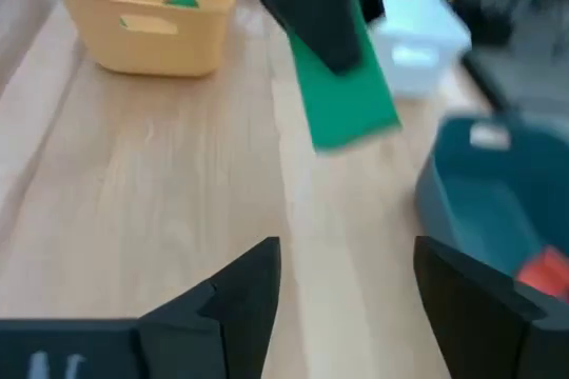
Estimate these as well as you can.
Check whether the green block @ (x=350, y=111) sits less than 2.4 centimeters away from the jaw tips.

Nope

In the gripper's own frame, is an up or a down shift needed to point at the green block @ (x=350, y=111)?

Up

